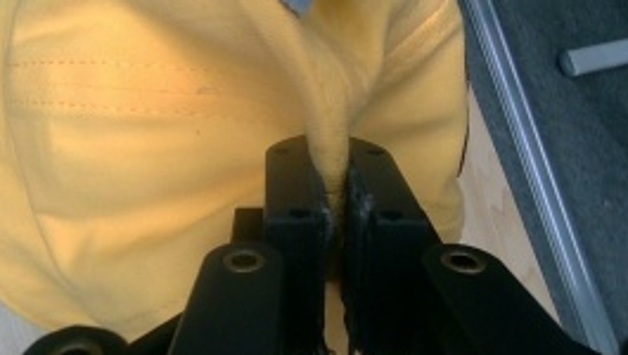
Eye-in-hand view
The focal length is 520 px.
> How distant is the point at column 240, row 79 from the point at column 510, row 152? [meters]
Just about 1.296 m.
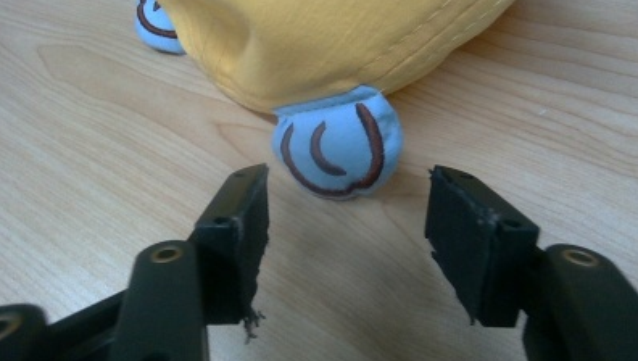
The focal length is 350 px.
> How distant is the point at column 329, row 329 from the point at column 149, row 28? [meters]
Just about 0.158 m.
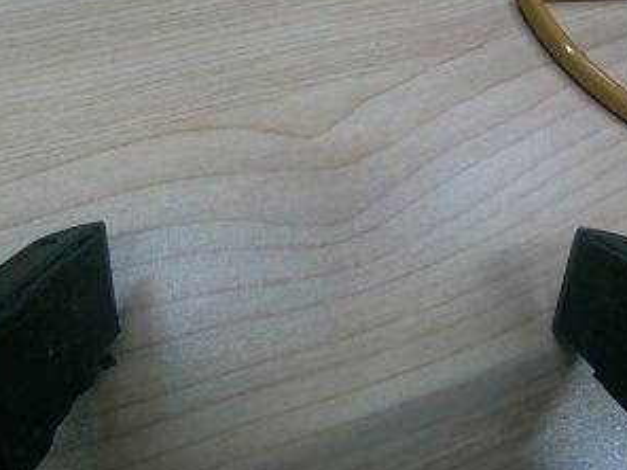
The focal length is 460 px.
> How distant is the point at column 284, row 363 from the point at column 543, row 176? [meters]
Just about 0.086 m.
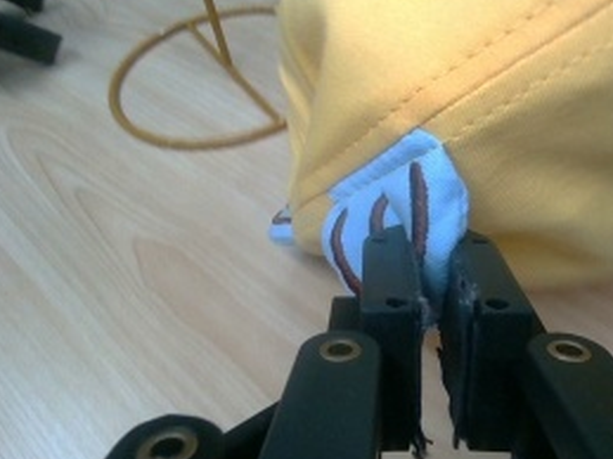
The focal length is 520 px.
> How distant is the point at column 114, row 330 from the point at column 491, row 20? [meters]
Just about 0.202 m.
